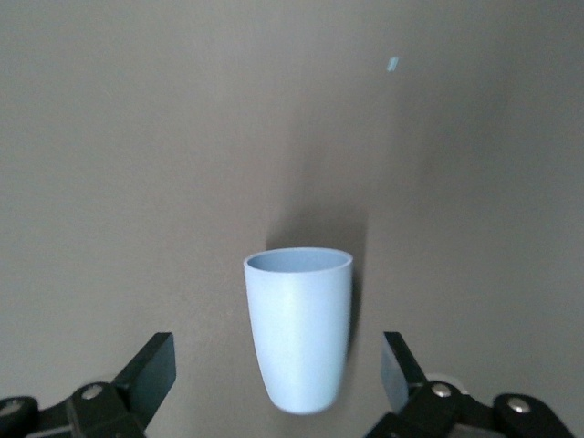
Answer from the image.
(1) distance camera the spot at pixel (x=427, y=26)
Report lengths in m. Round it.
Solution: 0.29
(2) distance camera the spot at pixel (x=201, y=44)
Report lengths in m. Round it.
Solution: 0.30
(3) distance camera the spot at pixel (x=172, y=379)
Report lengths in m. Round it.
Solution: 0.15
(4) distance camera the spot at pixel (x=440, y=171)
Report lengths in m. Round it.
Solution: 0.29
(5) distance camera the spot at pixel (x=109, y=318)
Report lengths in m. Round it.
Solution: 0.30
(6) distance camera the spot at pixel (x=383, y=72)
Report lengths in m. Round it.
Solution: 0.29
